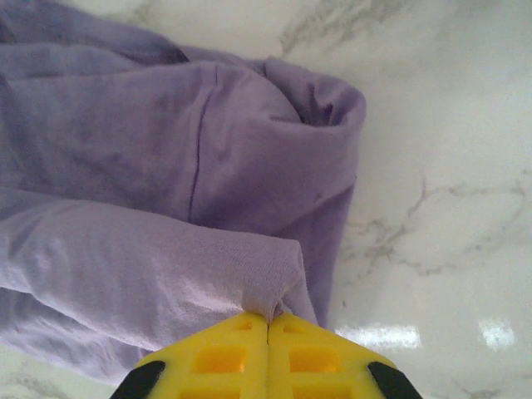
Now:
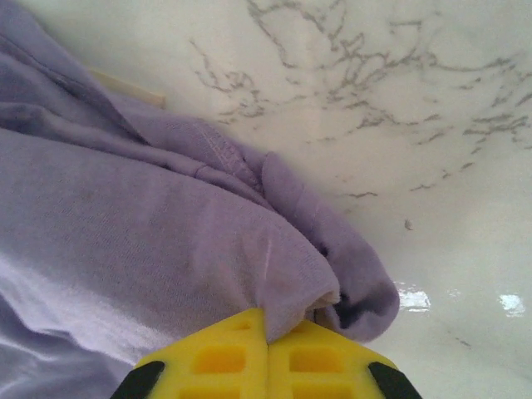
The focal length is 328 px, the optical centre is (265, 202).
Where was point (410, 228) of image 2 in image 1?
[345, 305]
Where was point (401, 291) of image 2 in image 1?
hidden
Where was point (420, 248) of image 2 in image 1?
[352, 317]
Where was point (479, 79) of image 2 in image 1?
[367, 229]
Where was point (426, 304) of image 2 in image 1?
hidden
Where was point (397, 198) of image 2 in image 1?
[336, 289]
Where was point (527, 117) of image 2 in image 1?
[392, 248]
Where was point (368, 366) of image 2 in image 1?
on the gripper
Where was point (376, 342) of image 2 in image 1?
hidden
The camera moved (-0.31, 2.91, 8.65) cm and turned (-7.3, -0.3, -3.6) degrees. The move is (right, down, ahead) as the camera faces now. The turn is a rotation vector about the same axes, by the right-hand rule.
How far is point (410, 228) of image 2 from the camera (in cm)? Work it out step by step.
Same point in image 1: (345, 305)
Lens distortion: small
With the camera's turn undone = (345, 305) rotated by (7.3, 0.3, 3.6) degrees = (339, 265)
Disparity in x = 339 − 410 = -71 px
Pixels from centre = 339 − 265 = 74 px
Depth = (focal length × move right − pixels from centre × move ahead) ÷ disparity = (328 × (-0.31) − 74 × 8.65) ÷ (-71) = (-101.68 − 640.1) ÷ (-71) = -741.78 ÷ (-71) = 10.4 cm
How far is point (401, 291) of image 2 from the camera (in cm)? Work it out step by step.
Same point in image 1: hidden, so can't triangulate
Depth by eye ≈ 11.2 cm
